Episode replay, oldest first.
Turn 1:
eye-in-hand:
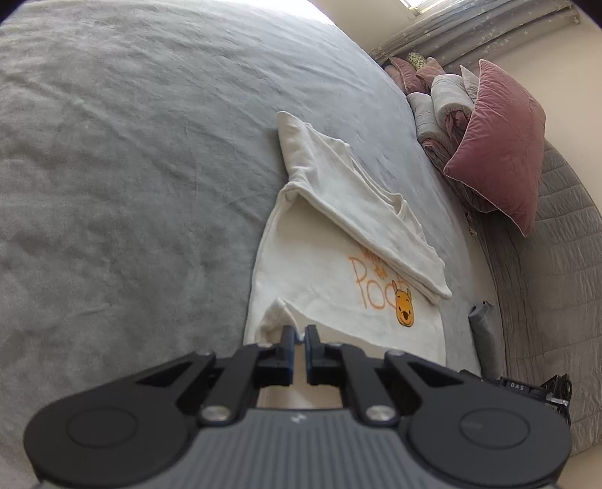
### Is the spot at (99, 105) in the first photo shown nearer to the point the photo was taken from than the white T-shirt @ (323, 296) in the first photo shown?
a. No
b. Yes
b. Yes

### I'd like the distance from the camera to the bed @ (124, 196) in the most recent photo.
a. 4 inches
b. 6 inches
b. 6 inches

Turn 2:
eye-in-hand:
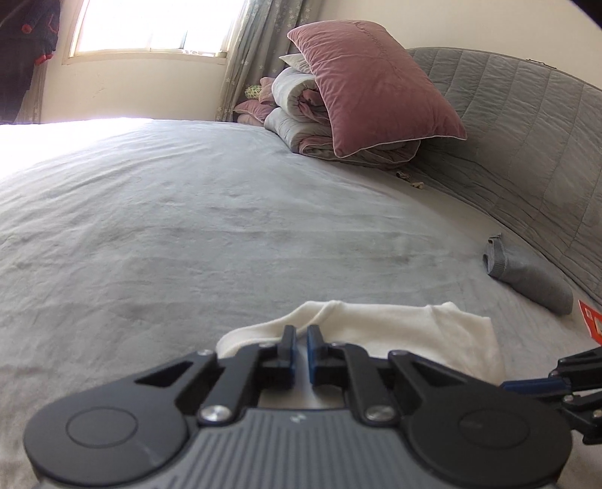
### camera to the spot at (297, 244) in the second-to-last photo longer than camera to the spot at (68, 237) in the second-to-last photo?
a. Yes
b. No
a. Yes

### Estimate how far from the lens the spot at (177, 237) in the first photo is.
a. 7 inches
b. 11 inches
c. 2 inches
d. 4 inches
a. 7 inches

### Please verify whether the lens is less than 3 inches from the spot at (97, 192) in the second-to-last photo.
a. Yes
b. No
b. No

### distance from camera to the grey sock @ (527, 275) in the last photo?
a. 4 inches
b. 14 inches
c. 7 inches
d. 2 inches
b. 14 inches

